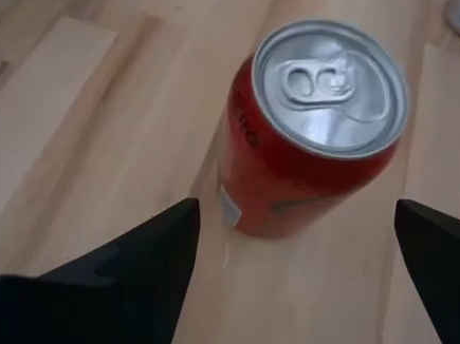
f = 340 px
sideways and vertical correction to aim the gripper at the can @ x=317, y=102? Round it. right by 0 cm and up by 3 cm
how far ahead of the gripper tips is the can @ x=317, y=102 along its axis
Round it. 1 cm
